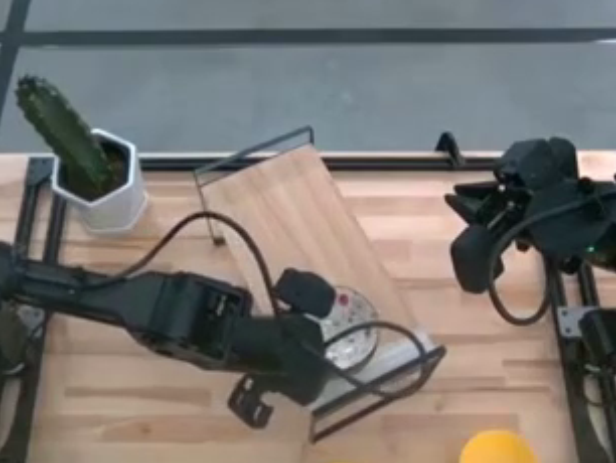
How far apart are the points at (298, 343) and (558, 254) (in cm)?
26.3
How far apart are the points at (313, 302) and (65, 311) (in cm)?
25.5
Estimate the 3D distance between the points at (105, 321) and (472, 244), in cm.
35.7
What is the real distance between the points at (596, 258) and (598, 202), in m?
0.061
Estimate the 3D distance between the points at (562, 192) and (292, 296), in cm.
30.8
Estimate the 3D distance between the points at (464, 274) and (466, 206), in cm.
8.7
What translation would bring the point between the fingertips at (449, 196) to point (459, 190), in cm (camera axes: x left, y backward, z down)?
-0.9, 0.7, -0.6
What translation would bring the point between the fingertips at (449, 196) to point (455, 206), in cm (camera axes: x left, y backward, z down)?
-0.1, 2.2, 1.3
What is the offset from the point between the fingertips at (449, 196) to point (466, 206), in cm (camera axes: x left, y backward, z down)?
-0.6, 4.2, 1.4
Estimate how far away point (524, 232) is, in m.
0.622
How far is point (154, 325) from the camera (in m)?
0.577
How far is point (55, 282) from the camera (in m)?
0.613
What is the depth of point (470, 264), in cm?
60.6
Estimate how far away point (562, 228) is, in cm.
51.5
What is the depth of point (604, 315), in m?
0.898
